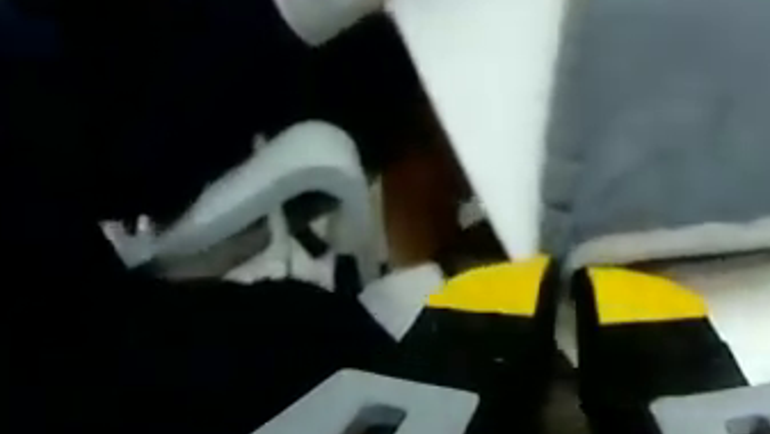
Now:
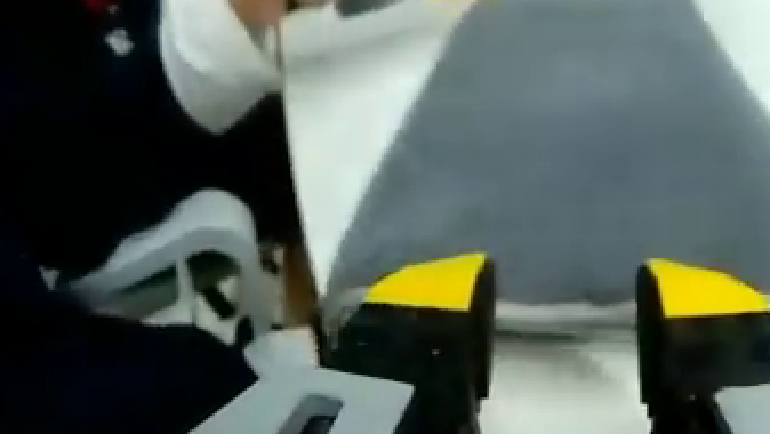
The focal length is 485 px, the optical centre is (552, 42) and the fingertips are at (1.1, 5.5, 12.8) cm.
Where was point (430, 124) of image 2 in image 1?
[605, 23]
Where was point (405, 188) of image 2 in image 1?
[600, 83]
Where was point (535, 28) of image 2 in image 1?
out of view
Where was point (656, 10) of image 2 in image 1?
out of view
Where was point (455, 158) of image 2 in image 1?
[651, 45]
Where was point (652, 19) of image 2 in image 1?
out of view
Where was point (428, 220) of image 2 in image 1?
[636, 121]
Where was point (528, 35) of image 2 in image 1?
out of view
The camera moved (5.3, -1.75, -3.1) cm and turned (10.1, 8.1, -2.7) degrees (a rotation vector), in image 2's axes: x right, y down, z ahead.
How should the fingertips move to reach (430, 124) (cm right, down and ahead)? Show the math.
Same point in image 1: (605, 23)
Lens distortion: small
Without the rotation = (605, 23) rotated by (-10.1, -8.1, 2.7) degrees = (535, 110)
Shift in x = 535 - 430 = 105 px
Pixels from centre = 535 - 552 = -17 px
Depth = (focal length × move right - pixels from centre × move ahead) / shift = (485 × 5.3 - (-17) × (-3.1)) / 105 = (2570.5 - 52.7) / 105 = 2517.8 / 105 = 24.0 cm
Right of the camera ≈ -6.2 cm
Down from the camera ≈ 4.2 cm
Offset = (right, down, depth) - fingertips = (-6.2, 4.2, 24.0) - (1.1, 5.5, 12.8) = (-7.3, -1.3, 11.2) cm
Would the fingertips close on that exact spot? no
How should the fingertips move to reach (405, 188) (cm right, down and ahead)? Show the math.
Same point in image 1: (600, 83)
Lens distortion: too large to triangulate
Depth by eye ≈ 19.3 cm
Right of the camera ≈ -6.3 cm
Down from the camera ≈ 6.2 cm
Offset = (right, down, depth) - fingertips = (-6.3, 6.2, 19.3) - (1.1, 5.5, 12.8) = (-7.4, 0.7, 6.5) cm
Would the fingertips close on that exact spot? no
